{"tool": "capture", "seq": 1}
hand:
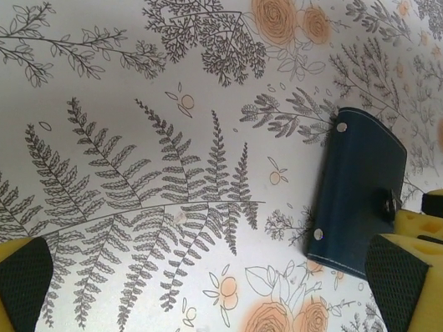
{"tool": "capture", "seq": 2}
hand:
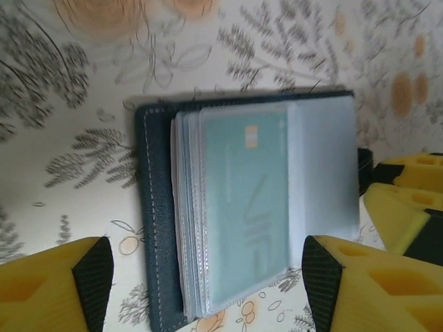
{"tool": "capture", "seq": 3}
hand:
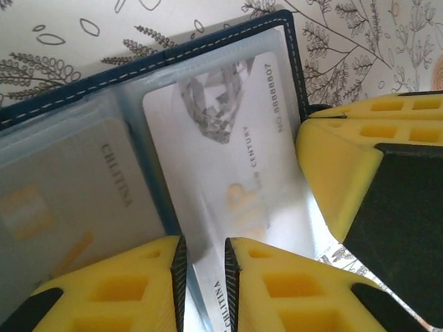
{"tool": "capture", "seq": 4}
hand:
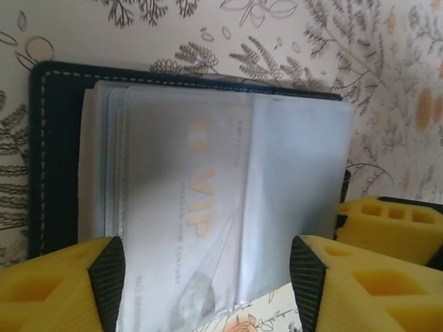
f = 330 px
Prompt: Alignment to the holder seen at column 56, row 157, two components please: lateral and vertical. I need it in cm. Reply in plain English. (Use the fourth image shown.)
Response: The horizontal and vertical correction to target the holder seen at column 56, row 157 is 4 cm left and 2 cm up.

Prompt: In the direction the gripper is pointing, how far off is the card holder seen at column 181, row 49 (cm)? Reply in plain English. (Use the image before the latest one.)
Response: The card holder seen at column 181, row 49 lies ahead of the gripper tips, along the gripper axis, by 3 cm.

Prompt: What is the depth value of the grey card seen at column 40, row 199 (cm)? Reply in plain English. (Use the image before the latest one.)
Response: Measured from the camera, the grey card seen at column 40, row 199 is 7 cm away.

